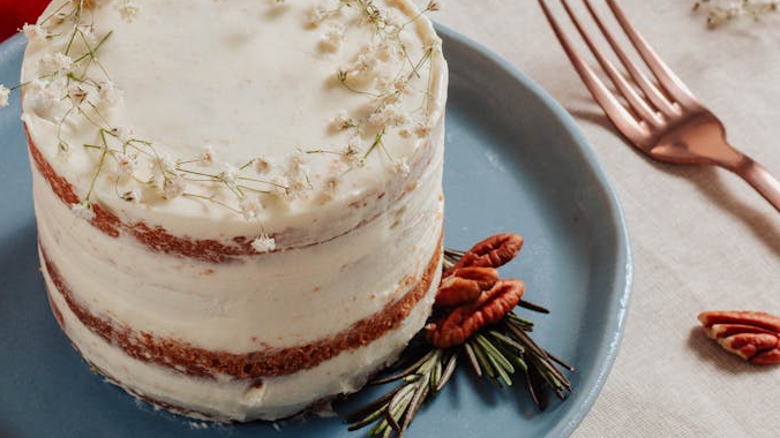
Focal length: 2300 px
the pecan half at column 475, row 314 z distance from camera: 574 mm
the pecan half at column 475, row 314 longest dimension: 28 mm
the round layered cake distance from lens: 527 mm
